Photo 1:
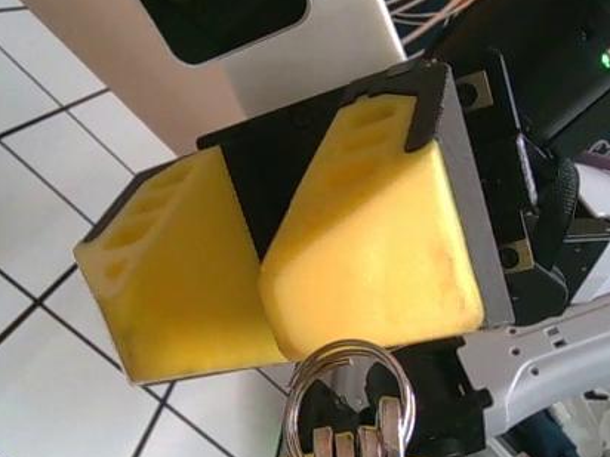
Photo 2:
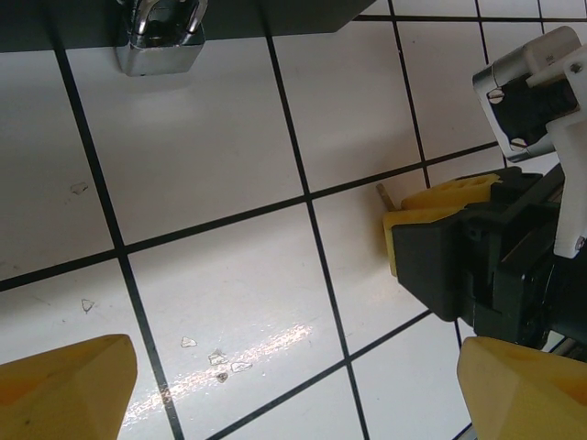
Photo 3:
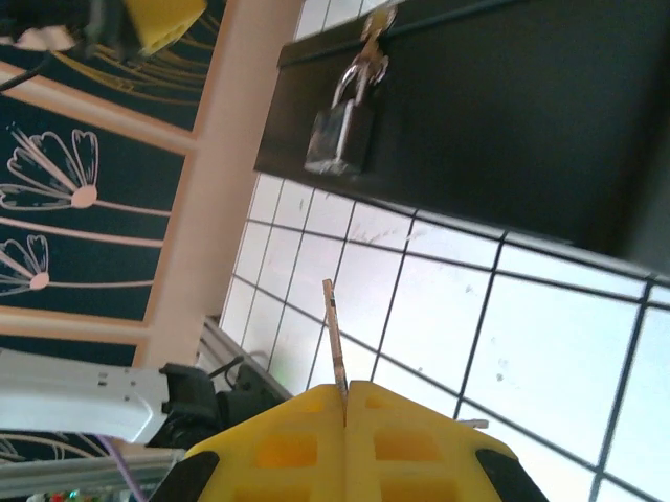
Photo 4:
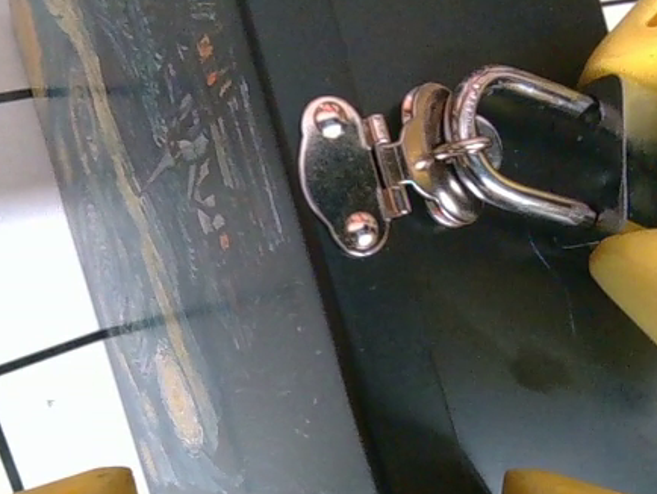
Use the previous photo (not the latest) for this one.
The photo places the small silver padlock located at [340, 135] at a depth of 17.2 cm.
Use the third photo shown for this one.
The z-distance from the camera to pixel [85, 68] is 63.2 cm.
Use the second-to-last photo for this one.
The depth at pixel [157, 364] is 76.1 cm.
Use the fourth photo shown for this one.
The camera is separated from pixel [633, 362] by 11.4 cm.
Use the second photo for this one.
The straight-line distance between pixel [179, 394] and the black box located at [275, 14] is 18.5 cm.
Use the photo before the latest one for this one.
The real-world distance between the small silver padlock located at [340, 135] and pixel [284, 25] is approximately 72.1 cm.
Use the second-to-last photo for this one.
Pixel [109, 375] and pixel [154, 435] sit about 7.6 cm from each other.
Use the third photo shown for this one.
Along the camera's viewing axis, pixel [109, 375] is 40.3 cm out.
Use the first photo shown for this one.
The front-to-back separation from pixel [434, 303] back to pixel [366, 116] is 3.0 cm.
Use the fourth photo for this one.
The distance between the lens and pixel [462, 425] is 8.9 cm.
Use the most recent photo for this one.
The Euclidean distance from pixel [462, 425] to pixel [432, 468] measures 0.9 cm.
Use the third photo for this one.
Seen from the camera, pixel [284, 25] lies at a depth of 77.5 cm.
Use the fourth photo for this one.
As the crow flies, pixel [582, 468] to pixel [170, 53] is 10.3 cm.
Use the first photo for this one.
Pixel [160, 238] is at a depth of 11.6 cm.
